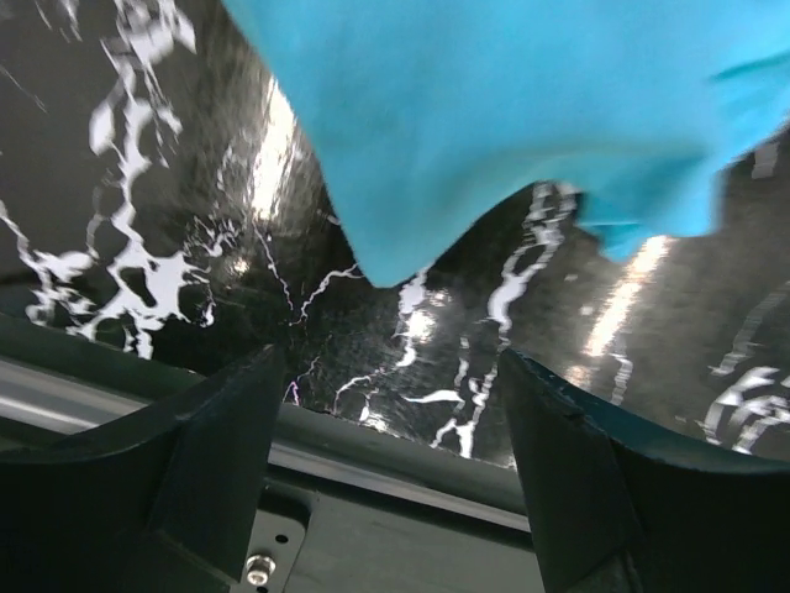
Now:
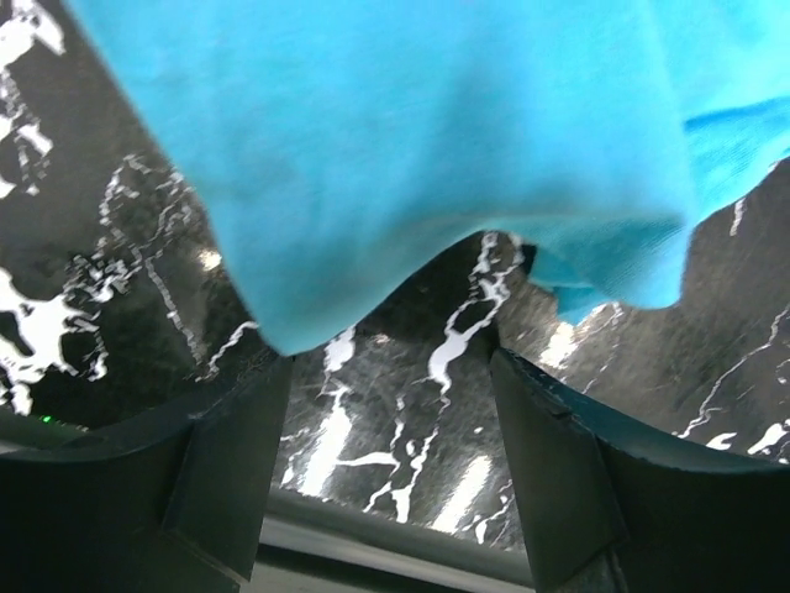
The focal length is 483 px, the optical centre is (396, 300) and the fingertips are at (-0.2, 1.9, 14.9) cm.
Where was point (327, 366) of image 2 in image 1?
[401, 309]
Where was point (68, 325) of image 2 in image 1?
[186, 278]
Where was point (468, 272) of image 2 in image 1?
[521, 220]
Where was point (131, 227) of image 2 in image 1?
[241, 191]
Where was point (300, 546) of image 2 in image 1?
[371, 486]
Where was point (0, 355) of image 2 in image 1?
[131, 306]
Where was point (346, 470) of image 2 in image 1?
[416, 407]
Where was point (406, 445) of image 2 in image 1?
[470, 383]
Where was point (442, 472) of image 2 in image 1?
[502, 409]
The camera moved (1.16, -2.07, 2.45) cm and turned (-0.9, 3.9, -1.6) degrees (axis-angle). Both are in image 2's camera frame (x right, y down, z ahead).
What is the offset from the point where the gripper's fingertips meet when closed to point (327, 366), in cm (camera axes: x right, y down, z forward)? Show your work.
Match in image 1: (401, 309)
Lens distortion: small
Without the rotation = (401, 309) rotated by (0.9, -3.9, 1.6) degrees = (368, 301)
Shift in y = 301 - 366 = -65 px
Pixels from centre = 301 - 300 = 1 px
Depth = (focal length * move down - pixels from centre * move ahead) / shift = (483 * (-2.07) - 1 * 2.45) / (-65) = (-999.81 - 2.45) / (-65) = -1002.26 / (-65) = 15.4 cm
Right of the camera = (x - centre x) * depth / focal length = (327 - 396) * 15.4 / 483 = -2.2 cm
Down from the camera = (y - centre y) * depth / focal length = (366 - 300) * 15.4 / 483 = 2.1 cm
Offset = (right, down, depth) - fingertips = (-2.2, 2.1, 15.4) - (-0.2, 1.9, 14.9) = (-2.0, 0.2, 0.5) cm
Between the fingers? maybe
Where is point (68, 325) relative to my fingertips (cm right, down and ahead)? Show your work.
Match in image 1: (186, 278)
Lens distortion: small
Without the rotation = (186, 278) rotated by (0.9, -3.9, 1.6) degrees = (146, 263)
Shift in x = 146 - 68 = 78 px
Pixels from centre = 146 - 396 = -250 px
Depth = (focal length * move right - pixels from centre * move ahead) / shift = (483 * 1.16 - (-250) * 2.45) / 78 = (560.28 - (-612.5)) / 78 = 1172.78 / 78 = 15.0 cm
Right of the camera = (x - centre x) * depth / focal length = (68 - 396) * 15.0 / 483 = -10.2 cm
Down from the camera = (y - centre y) * depth / focal length = (325 - 300) * 15.0 / 483 = 0.8 cm
Offset = (right, down, depth) - fingertips = (-10.2, 0.8, 15.0) - (-0.2, 1.9, 14.9) = (-10.0, -1.1, 0.1) cm
Between the fingers? no
